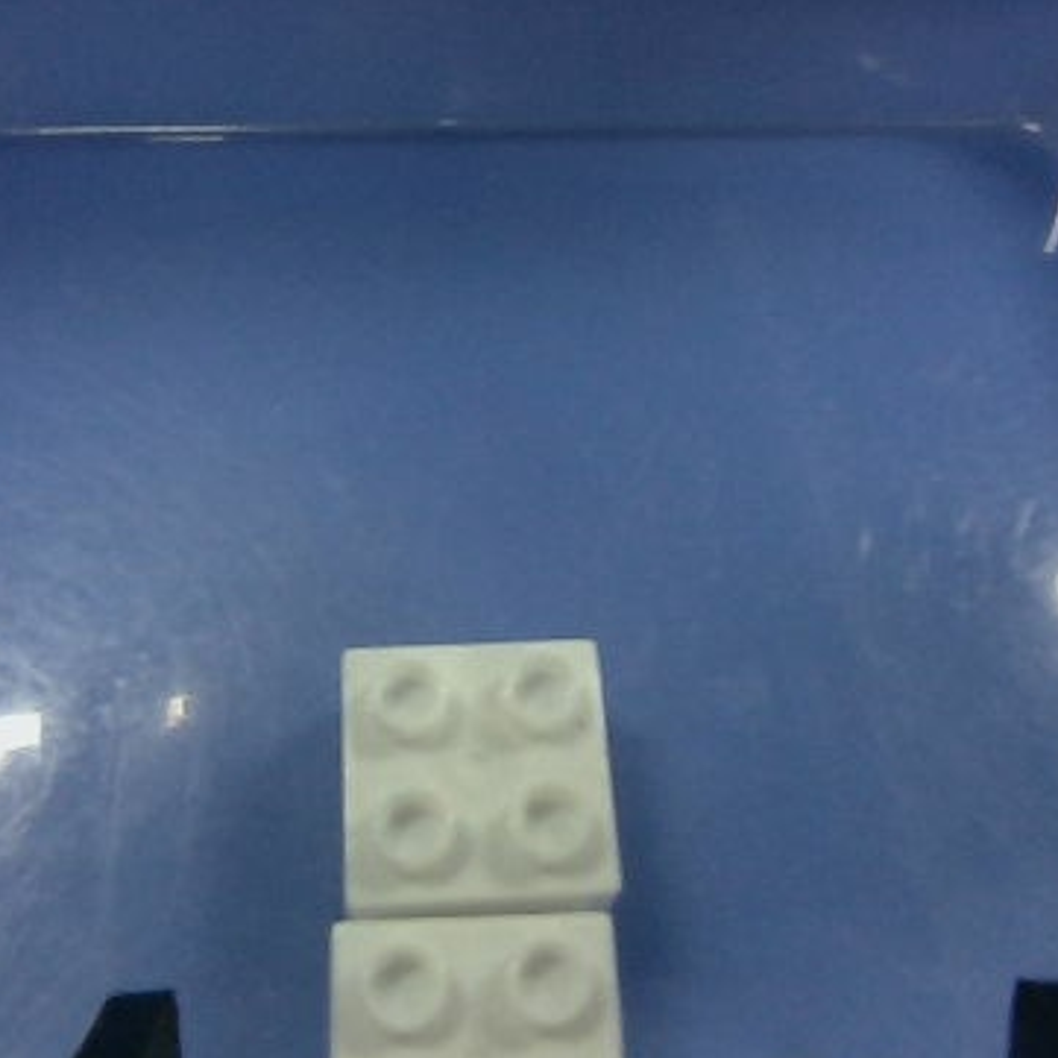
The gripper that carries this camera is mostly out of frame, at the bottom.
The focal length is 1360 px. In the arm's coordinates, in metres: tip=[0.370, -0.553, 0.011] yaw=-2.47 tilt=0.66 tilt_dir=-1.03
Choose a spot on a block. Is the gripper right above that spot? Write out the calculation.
Block: pixel (476, 1027)
Going straight down, the gripper lands at: (586, 1018)
Gap right in the picture ≈ -0.014 m
Gap up in the picture ≈ -0.003 m
Picture right, in the arm's axes = (cos(yaw), sin(yaw)) = (cos(-2.47), sin(-2.47)) = (-0.783, -0.622)
Picture up, in the arm's axes = (-sin(yaw), cos(yaw)) = (0.622, -0.783)
Move = gap right × picture right + gap up × picture up = -0.014 × (-0.783, -0.622) + (-0.003) × (0.622, -0.783) = (0.009, 0.011) m
Target = tip + move = (0.370, -0.553) + (0.009, 0.011) = (0.379, -0.542) m
Length of the move = √(0.009² + 0.011²) = 0.014 m
Lined up (within 0.02 m)? 0.014 < 0.02, so yes
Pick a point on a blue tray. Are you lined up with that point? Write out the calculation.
Blue tray: pixel (106, 309)
Going straight down, the gripper lands at: (586, 1018)
Gap right in the picture ≈ -0.070 m
Gap up in the picture ≈ 0.109 m
Picture right, in the arm's axes = (cos(yaw), sin(yaw)) = (cos(-2.47), sin(-2.47)) = (-0.783, -0.622)
Picture up, in the arm's axes = (-sin(yaw), cos(yaw)) = (0.622, -0.783)
Move = gap right × picture right + gap up × picture up = -0.070 × (-0.783, -0.622) + 0.109 × (0.622, -0.783) = (0.123, -0.042) m
Target = tip + move = (0.370, -0.553) + (0.123, -0.042) = (0.493, -0.595) m
Length of the move = √(0.123² + (-0.042)²) = 0.130 m
Lined up (within 0.02 m)? 0.130 ≥ 0.02, so no
